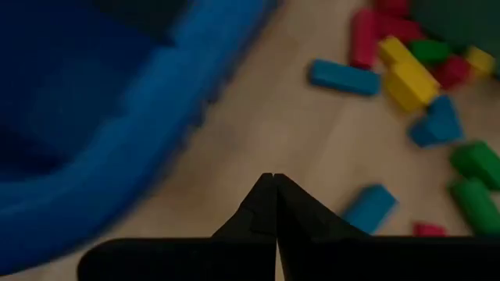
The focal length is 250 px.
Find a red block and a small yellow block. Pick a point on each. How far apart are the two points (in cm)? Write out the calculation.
Red block: pixel (363, 44), depth ≈ 32.0 cm
Small yellow block: pixel (410, 88), depth ≈ 31.1 cm
Gap across the image ≈ 8.0 cm
Depth gap = 32.0 − 31.1 = 0.9 cm
Total distance = √(gap across the image² + depth gap²) = √(8.0² + 0.9²) = 8.1 cm
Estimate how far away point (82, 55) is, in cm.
27.2
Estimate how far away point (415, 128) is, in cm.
31.9
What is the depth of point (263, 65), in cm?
32.7
